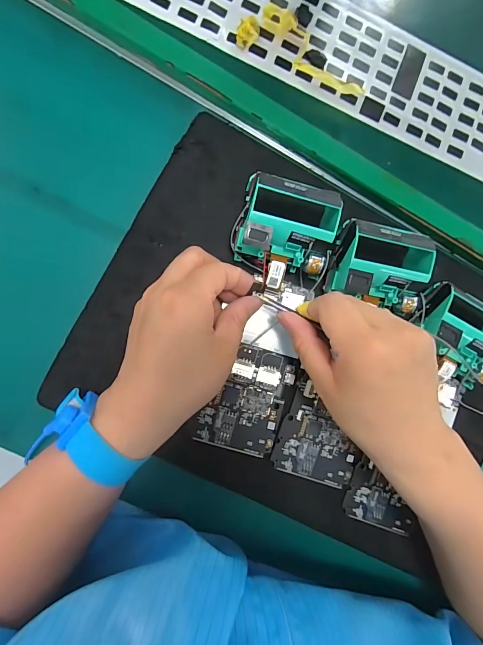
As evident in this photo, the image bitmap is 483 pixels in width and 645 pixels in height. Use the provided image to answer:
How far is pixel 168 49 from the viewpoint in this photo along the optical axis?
0.264 m

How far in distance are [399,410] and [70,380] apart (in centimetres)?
22.0

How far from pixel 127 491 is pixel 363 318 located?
21.6cm

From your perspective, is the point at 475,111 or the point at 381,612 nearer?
the point at 381,612

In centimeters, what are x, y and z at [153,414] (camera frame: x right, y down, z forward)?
(-5.1, 5.3, 20.6)

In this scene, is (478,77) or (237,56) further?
(478,77)

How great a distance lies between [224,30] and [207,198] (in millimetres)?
125

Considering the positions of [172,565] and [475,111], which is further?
[475,111]

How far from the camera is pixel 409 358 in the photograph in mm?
208

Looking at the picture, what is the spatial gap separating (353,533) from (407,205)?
27.0cm

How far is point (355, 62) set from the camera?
0.289 meters

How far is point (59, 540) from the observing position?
0.219 meters

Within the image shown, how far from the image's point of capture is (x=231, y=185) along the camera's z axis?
11.05 inches

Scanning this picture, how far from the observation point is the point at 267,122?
277 millimetres

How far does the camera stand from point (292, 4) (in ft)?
0.915

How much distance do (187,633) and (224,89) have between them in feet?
1.099

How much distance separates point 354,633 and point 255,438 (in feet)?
0.397

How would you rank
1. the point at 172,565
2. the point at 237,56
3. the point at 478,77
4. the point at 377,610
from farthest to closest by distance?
the point at 478,77 → the point at 237,56 → the point at 377,610 → the point at 172,565

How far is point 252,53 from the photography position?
27.4cm

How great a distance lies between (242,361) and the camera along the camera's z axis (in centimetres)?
27.0

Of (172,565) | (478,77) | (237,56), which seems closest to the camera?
(172,565)

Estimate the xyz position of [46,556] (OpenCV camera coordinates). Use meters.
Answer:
(-0.116, 0.139, 0.214)

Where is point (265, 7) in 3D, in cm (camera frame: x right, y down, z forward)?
(1.8, -23.9, 27.3)
